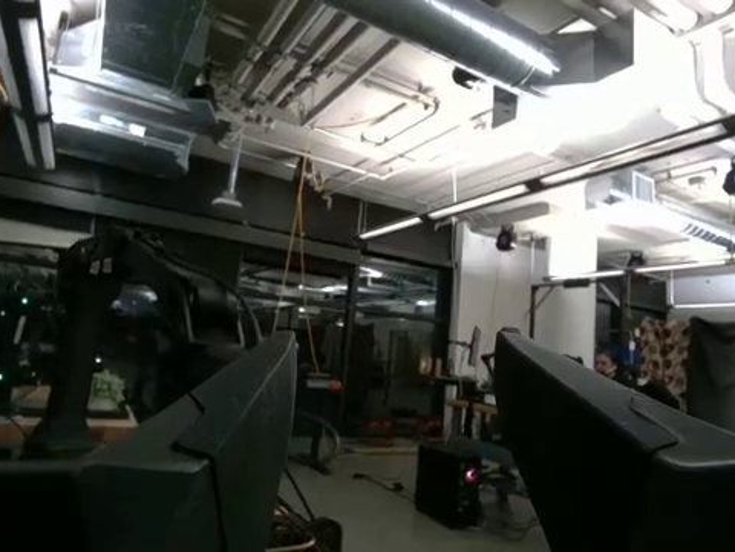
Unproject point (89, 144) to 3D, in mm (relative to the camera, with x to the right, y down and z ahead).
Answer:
(-2147, -1012, 3762)

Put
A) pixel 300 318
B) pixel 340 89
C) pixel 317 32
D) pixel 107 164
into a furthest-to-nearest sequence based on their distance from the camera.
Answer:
pixel 300 318
pixel 107 164
pixel 340 89
pixel 317 32

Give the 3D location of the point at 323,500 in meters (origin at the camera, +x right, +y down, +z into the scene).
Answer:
(-0.304, 1.551, 3.439)

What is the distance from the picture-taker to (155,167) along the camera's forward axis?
406.2 cm

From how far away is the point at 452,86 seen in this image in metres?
3.32

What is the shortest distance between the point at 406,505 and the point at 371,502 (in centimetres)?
25.5

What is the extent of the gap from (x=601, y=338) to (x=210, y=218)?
3.90 m

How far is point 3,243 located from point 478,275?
414.6 centimetres

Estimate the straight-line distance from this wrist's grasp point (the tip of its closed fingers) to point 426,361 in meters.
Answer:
5.24

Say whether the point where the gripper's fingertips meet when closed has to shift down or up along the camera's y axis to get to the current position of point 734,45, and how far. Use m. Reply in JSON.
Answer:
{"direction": "up", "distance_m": 1.153}

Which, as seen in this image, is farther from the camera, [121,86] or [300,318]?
[300,318]

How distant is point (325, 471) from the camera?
13.484 feet

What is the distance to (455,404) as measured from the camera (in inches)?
159.73

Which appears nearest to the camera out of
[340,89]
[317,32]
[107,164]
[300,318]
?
[317,32]

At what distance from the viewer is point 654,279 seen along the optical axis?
510.5cm

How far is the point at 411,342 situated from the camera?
521.6cm

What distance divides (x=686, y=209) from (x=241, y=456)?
5.09m

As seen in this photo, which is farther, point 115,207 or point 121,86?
point 115,207

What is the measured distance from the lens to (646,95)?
2608 millimetres

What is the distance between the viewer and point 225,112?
3675 mm

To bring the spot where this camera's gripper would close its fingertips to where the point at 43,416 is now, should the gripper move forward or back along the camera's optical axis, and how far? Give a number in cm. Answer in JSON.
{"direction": "forward", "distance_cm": 53.6}

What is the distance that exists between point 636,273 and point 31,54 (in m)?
5.20

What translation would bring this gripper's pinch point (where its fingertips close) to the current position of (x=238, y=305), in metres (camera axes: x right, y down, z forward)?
(-0.155, 0.016, 0.450)

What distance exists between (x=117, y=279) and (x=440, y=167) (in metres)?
3.89

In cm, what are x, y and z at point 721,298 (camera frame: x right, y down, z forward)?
(341.6, 21.3, 481.1)

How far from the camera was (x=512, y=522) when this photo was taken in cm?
340.6

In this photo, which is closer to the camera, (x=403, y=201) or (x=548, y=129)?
(x=548, y=129)
